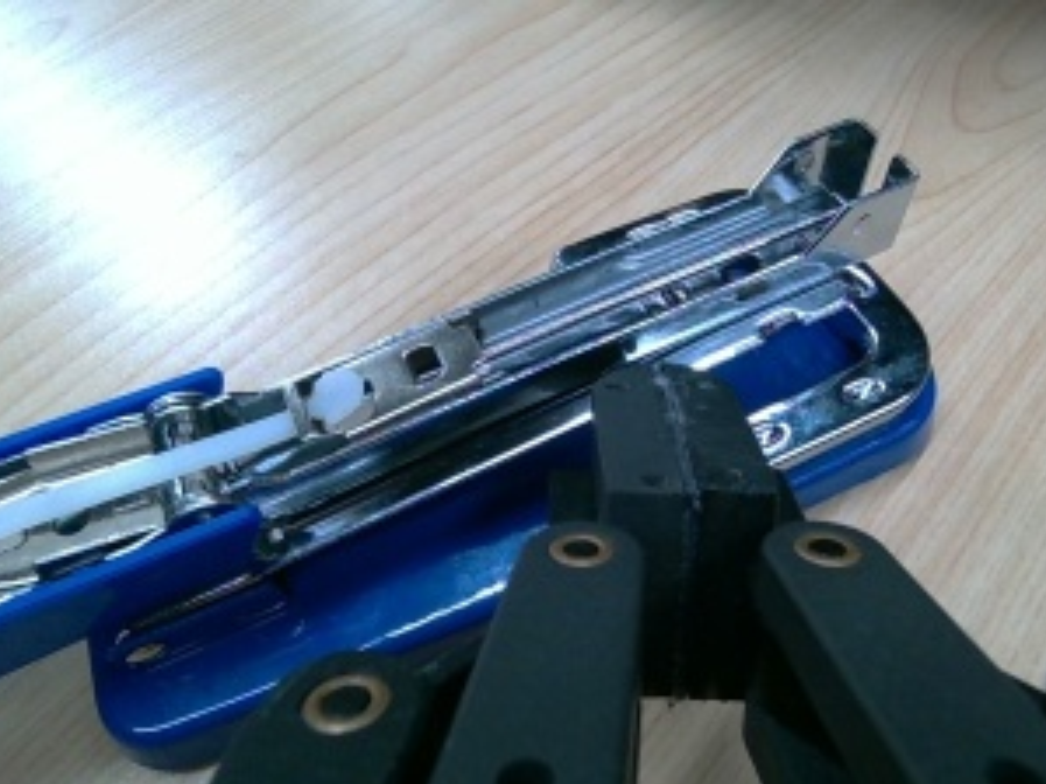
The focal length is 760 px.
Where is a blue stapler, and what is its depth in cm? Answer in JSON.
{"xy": [232, 533], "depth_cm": 8.8}
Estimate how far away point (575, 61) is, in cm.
19.2
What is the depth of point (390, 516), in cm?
9.9
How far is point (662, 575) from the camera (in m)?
0.07
